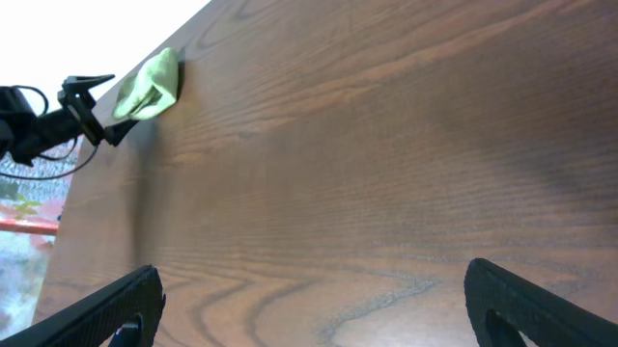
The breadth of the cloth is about 7.7 cm.
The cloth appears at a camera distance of 54.7 cm.
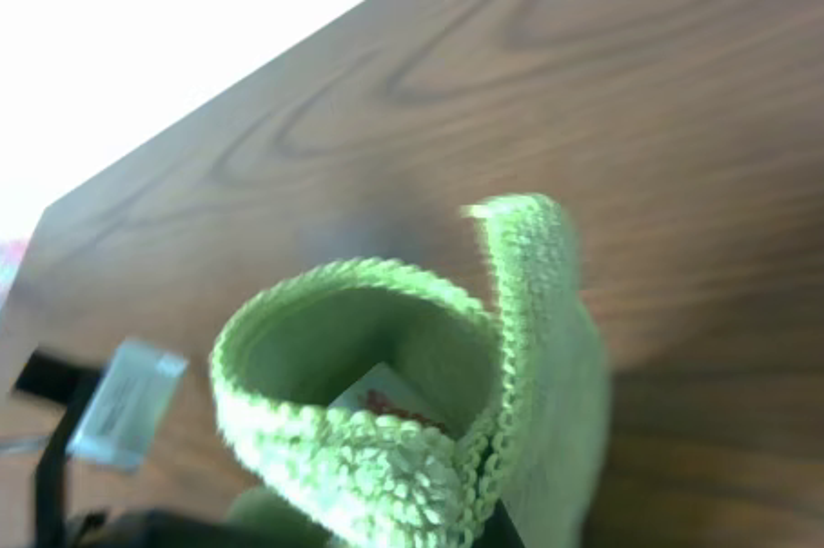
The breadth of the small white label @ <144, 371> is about 2.3 cm.
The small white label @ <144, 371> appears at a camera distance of 20.4 cm.
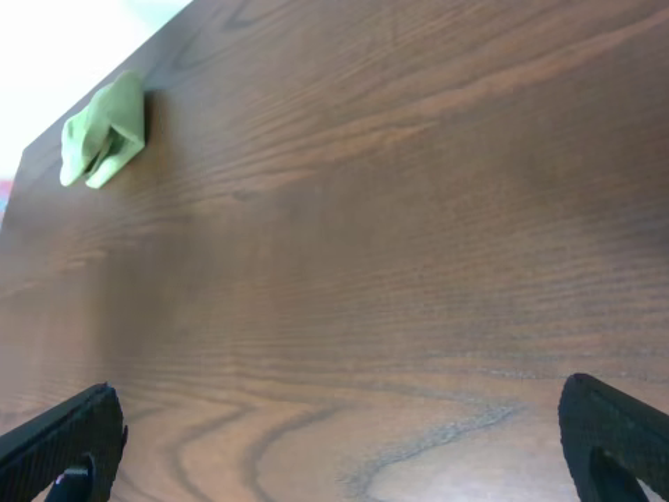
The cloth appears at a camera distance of 55.2 cm.
